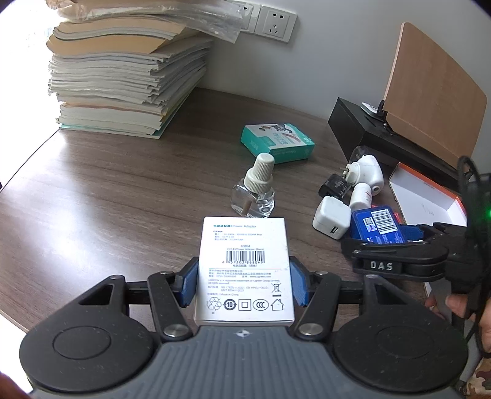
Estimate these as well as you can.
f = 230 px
Query: how long the ribbed white cap at pixel <258, 180> in real life
In centimetres, please. Return JSON.
Result: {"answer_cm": 4}
Query: In this image, which is closer: the white charger cube at pixel <333, 215> or the ribbed white cap at pixel <258, 180>? Return JSON.
Result: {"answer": "ribbed white cap"}
Query: Check whether the width of the ribbed white cap at pixel <258, 180> is under 1.2 centimeters. Return JSON.
Result: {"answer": false}
Query: depth of the white power adapter box at pixel <244, 280>
In centimetres, please. Return JSON.
Result: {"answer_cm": 13}
